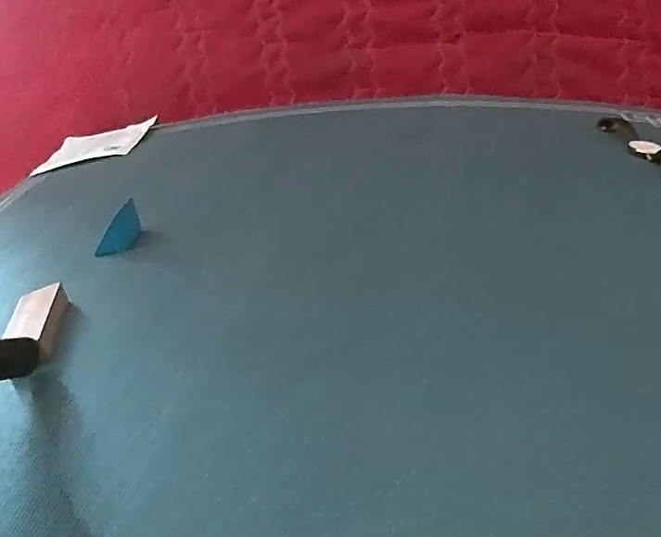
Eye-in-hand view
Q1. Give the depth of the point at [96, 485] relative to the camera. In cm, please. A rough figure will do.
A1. 18 cm.

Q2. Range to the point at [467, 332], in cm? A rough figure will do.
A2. 23 cm.

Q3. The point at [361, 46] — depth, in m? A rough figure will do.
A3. 0.61 m.

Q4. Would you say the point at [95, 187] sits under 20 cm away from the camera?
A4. Nope.

